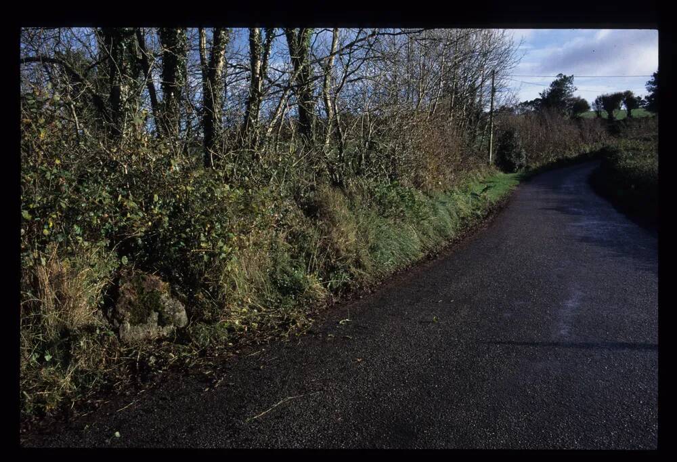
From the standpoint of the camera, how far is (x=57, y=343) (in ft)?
13.8

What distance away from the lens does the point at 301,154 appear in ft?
29.5

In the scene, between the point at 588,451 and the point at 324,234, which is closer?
the point at 588,451

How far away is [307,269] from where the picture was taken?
706 centimetres

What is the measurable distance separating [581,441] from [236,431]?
2.34 metres

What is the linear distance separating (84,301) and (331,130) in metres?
6.87

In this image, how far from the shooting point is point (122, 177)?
5586 mm

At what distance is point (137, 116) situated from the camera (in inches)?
239

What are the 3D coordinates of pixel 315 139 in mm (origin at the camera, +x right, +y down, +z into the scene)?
(-461, -1849, 9961)

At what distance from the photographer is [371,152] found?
11156 mm

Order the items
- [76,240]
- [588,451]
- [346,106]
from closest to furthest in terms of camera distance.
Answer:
[588,451] < [76,240] < [346,106]

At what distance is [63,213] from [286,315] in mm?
2616

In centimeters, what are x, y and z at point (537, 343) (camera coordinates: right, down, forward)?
(200, 113, 493)

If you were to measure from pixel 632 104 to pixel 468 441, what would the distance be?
23109 mm

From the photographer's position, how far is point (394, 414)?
3637 mm

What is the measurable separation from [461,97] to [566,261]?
52.9ft

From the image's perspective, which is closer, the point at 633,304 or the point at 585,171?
the point at 633,304

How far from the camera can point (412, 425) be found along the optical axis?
11.4ft

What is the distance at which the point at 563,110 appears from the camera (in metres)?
36.9

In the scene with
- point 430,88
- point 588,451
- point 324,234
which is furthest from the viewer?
point 430,88

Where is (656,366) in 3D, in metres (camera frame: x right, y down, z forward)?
(2.84, 1.21, 4.38)

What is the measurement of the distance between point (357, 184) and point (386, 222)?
1.21 m

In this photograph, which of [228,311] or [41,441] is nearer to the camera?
[41,441]
